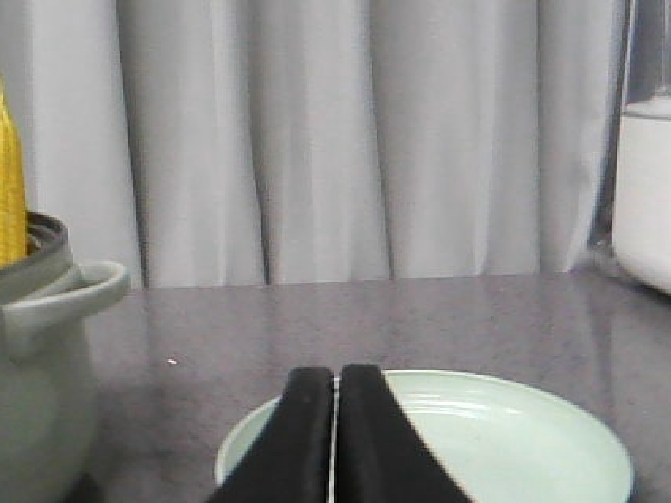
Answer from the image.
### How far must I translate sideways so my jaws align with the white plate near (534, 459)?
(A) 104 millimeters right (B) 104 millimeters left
(A)

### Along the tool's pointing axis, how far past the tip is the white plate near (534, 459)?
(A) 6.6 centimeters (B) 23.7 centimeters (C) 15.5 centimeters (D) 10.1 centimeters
(B)

